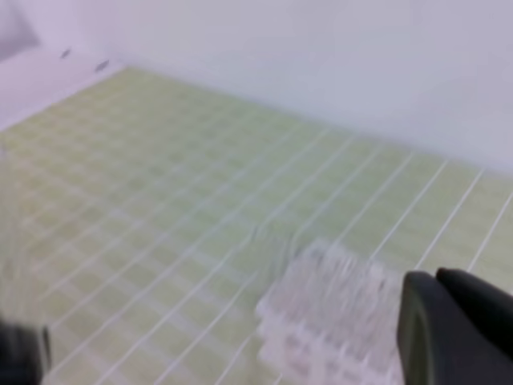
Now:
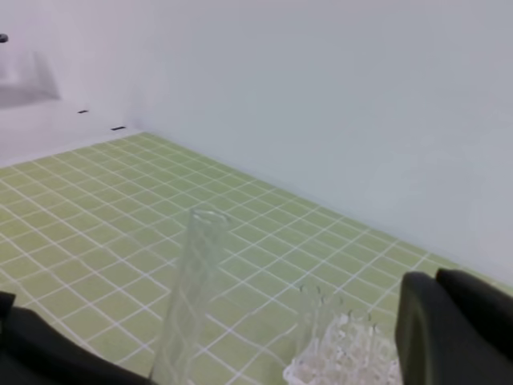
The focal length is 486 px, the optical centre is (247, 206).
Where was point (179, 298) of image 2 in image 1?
[170, 240]
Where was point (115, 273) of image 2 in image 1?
[109, 224]
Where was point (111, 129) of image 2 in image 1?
[94, 69]
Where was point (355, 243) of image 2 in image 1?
[342, 156]
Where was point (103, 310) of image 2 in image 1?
[100, 261]
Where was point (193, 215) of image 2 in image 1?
[180, 152]
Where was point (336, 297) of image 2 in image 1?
[321, 216]
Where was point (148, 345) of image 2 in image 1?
[143, 289]
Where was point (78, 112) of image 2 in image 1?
[61, 55]
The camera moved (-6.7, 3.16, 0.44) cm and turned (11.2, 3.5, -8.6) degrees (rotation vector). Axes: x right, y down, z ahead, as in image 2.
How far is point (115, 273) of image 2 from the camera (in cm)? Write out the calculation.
Same point in image 1: (109, 224)
Lens distortion: small
Corrected for the turn = (109, 224) rotated by (-11.2, -3.5, 8.6) degrees = (64, 298)
Shift in x = 64 - 115 = -51 px
Pixels from centre = 64 - 247 = -183 px
Depth = (focal length · move right - pixels from centre · move ahead) / shift = (486 · (-6.7) - (-183) · 0.44) / (-51) = (-3256.2 - (-80.52)) / (-51) = -3175.68 / (-51) = 62.3 cm
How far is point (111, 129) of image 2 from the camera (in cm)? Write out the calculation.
Same point in image 1: (94, 69)
Lens distortion: small
Corrected for the turn = (94, 69) rotated by (-11.2, -3.5, 8.6) degrees = (82, 143)
Shift in x = 82 - 111 = -29 px
Pixels from centre = 82 - 247 = -165 px
Depth = (focal length · move right - pixels from centre · move ahead) / shift = (486 · (-6.7) - (-165) · 0.44) / (-29) = (-3256.2 - (-72.6)) / (-29) = -3183.6 / (-29) = 109.8 cm
